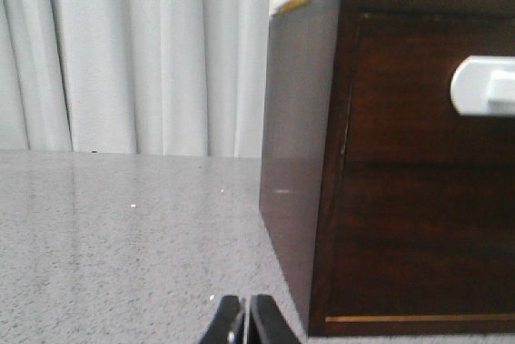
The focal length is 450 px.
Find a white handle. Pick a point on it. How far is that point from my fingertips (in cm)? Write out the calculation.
Where the fingertips would meet: at (246, 327), depth ≈ 11.6 cm
White handle: at (490, 86), depth ≈ 24.8 cm
Ahead = object depth - fingertip depth = 24.8 - 11.6 = 13.2 cm
Right of the fingertips ≈ 13.3 cm
Down from the fingertips ≈ -9.6 cm
Total distance = √(ahead² + right² + down²) = √(13.2² + 13.3² + (-9.6)²) = 21.1 cm
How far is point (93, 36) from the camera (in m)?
0.69
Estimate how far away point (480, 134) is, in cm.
26.3
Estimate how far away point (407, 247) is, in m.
0.28
